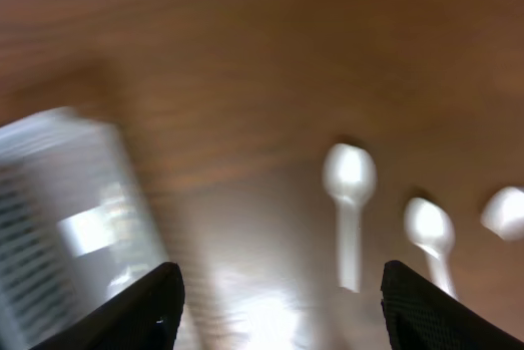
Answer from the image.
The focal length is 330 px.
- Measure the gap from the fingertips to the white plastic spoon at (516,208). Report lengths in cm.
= 38.2
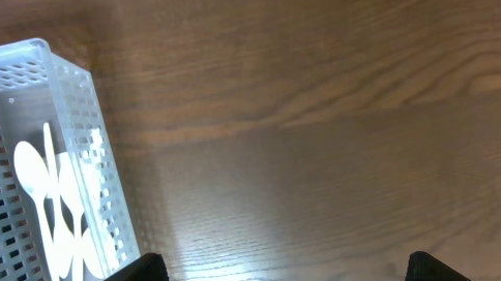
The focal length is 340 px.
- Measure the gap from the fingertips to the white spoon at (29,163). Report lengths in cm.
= 37.3
